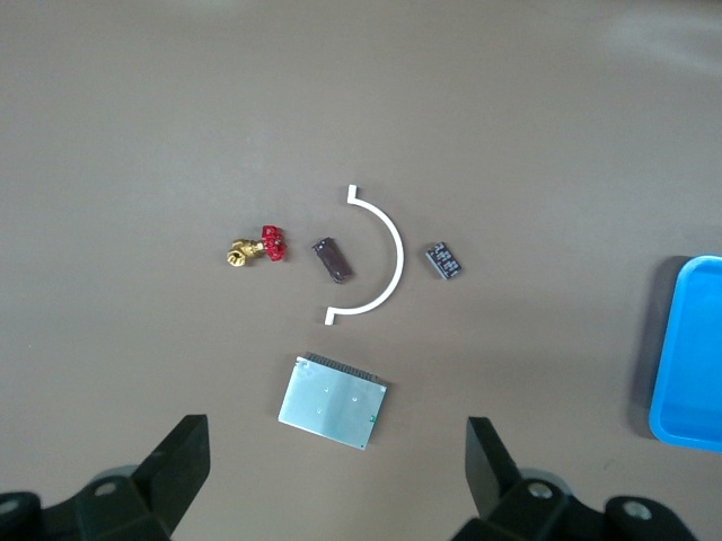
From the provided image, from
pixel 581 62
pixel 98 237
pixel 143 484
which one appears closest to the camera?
pixel 143 484

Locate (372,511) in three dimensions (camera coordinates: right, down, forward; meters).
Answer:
(0.012, 0.356, 0.655)

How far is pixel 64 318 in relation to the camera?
65.7 centimetres

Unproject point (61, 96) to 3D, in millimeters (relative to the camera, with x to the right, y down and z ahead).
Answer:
(-441, -261, 631)

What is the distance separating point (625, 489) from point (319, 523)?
0.455 m

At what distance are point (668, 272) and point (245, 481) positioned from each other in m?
0.687

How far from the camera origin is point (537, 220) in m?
0.610

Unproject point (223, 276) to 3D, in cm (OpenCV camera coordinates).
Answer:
(-20.6, 0.2, 64.1)

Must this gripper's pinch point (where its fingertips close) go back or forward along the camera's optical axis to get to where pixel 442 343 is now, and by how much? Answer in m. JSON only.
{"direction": "forward", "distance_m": 0.466}

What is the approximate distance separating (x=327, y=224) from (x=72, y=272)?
1.287 feet

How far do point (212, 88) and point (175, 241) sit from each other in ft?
0.743

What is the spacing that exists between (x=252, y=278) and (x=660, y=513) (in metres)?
0.593

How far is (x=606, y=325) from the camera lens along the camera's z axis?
2.019 ft

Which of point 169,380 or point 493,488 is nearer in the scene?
point 493,488

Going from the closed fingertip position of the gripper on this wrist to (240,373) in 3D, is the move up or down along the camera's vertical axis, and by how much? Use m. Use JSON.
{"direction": "down", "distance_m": 0.084}

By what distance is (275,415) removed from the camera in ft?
2.140

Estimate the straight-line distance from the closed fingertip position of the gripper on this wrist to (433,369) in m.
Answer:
0.488

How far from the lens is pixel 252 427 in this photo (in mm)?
656

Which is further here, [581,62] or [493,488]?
[581,62]

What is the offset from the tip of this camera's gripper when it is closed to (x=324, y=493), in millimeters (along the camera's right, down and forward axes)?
(-51, 267, 493)

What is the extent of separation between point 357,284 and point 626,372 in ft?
1.329

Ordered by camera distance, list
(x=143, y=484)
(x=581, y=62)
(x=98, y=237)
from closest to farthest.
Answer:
(x=143, y=484)
(x=581, y=62)
(x=98, y=237)

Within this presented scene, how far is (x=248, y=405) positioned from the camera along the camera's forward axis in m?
0.653

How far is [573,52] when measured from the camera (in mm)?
590

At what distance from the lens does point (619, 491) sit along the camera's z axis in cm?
63.3

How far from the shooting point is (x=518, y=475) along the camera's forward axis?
0.115m

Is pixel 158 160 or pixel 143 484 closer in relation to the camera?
pixel 143 484
